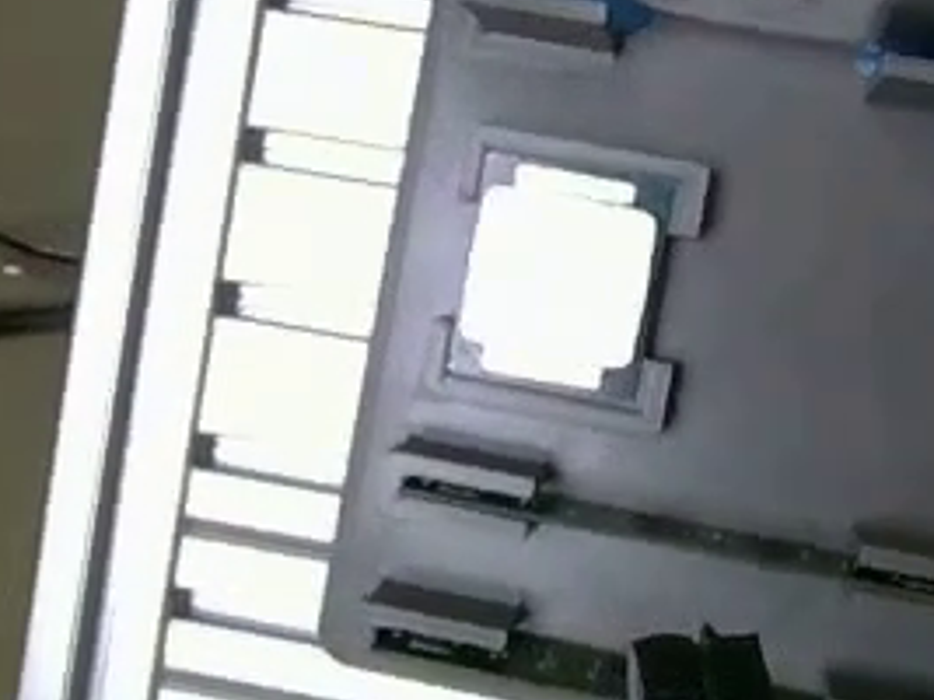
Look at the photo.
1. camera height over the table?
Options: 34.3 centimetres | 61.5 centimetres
34.3 centimetres
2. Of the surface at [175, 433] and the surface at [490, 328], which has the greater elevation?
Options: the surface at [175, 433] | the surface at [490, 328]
the surface at [490, 328]
